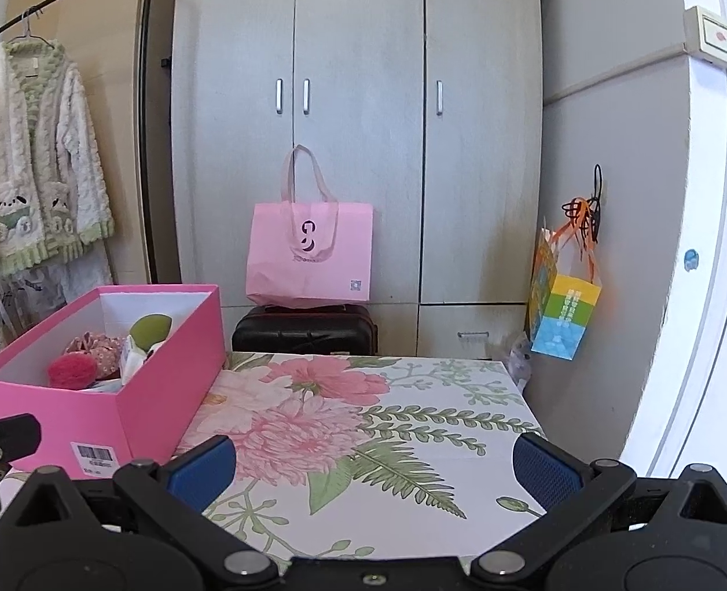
distance from camera to the pink bag at (309, 254)? Reply in plain English.

Roughly 107.6 centimeters.

What's the z-distance of the bare floral desk at (425, 394) from the camera? Reply in plain English.

Approximately 51.0 centimeters.

What's the straight distance from the black suitcase at (306, 326) over to the pink bag at (309, 254)? Reply in plain English.

Roughly 18.1 centimeters.

Guess how far the black suitcase at (306, 326) is from the lens. Reply in plain English.

105.3 centimeters, roughly.

Find the depth of the pink box at (135, 388). Reply in plain English.

That's 31.8 centimeters.

Quick one: depth of the grey wardrobe at (361, 103)? Reply in plain English.

Its depth is about 107.7 centimeters.

